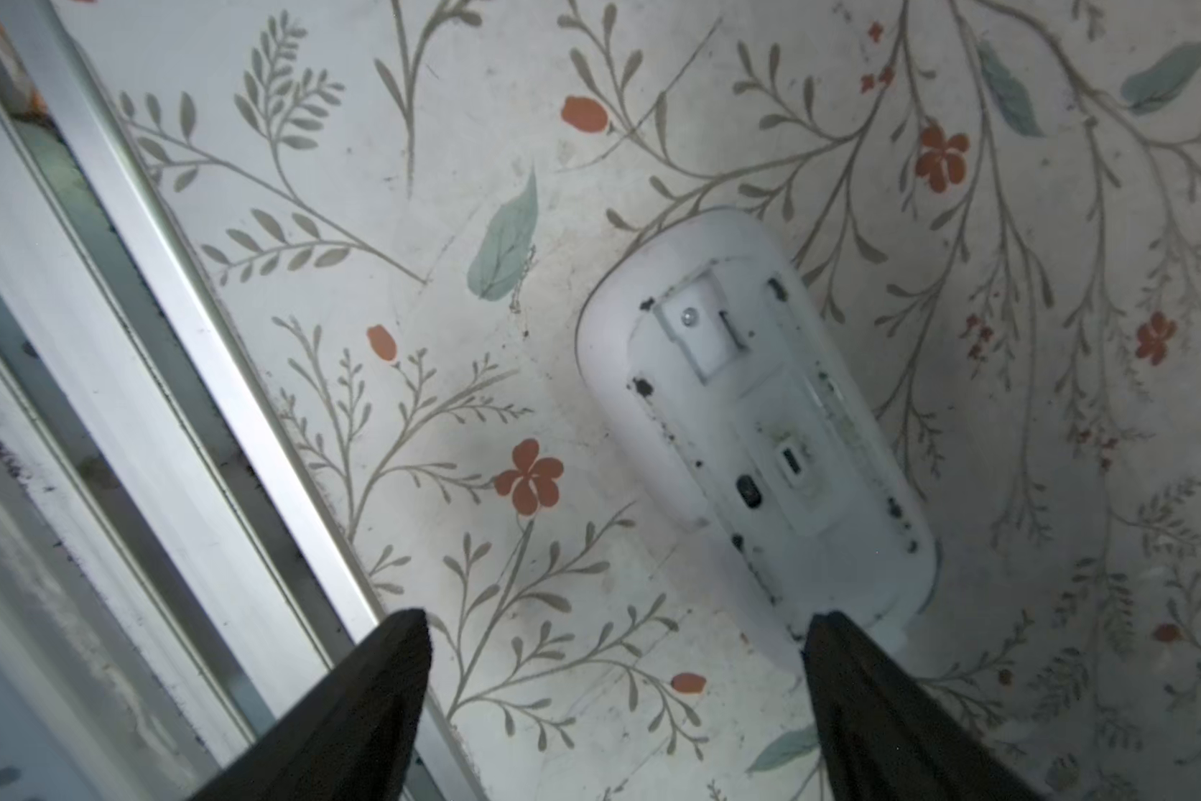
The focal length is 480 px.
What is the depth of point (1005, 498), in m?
0.15
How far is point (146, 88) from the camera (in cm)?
10.4
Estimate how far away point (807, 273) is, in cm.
12.6
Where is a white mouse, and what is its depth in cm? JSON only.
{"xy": [756, 424], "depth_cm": 10.6}
